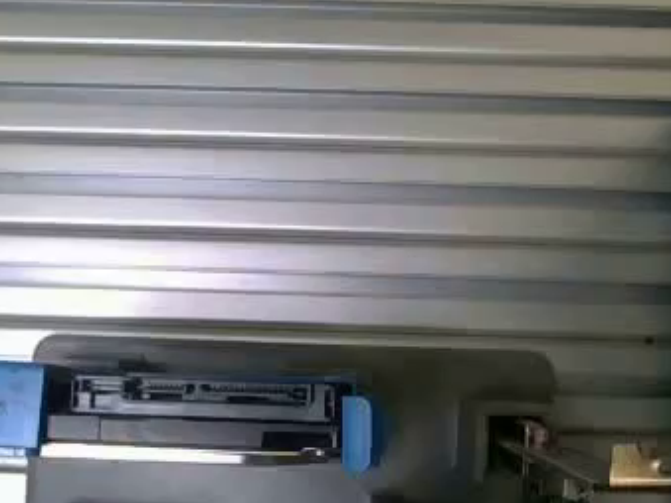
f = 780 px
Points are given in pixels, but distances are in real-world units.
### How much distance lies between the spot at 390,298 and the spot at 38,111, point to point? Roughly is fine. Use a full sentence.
Measured in 3D, the distance from the spot at 390,298 to the spot at 38,111 is 173 mm.

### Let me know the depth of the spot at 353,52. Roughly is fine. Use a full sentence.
The estimated depth of the spot at 353,52 from the camera is 347 mm.

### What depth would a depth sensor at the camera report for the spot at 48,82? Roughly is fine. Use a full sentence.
By my estimate, the spot at 48,82 is 343 mm from the camera.

